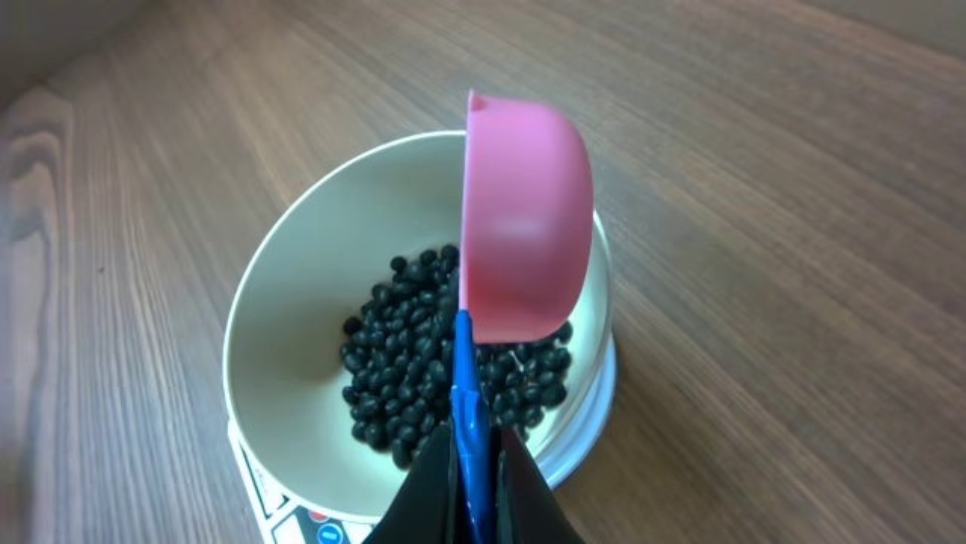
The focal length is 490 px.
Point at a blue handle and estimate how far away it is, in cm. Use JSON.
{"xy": [471, 413], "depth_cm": 8.4}
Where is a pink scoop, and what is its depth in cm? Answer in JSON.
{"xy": [529, 186], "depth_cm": 12.7}
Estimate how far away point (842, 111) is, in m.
0.283
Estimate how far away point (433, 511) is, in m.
0.062
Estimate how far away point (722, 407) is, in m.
0.233
